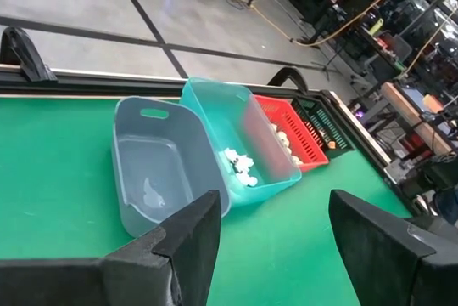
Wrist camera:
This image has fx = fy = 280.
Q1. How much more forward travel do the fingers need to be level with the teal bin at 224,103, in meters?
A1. 0.369 meters

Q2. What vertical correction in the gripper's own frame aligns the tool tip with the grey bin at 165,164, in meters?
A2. down: 0.072 meters

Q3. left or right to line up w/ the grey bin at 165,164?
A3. left

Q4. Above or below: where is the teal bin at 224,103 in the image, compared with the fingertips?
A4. above

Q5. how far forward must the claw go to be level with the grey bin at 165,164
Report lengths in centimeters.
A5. 22.4 centimeters

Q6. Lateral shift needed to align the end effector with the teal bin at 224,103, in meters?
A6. left: 0.055 meters

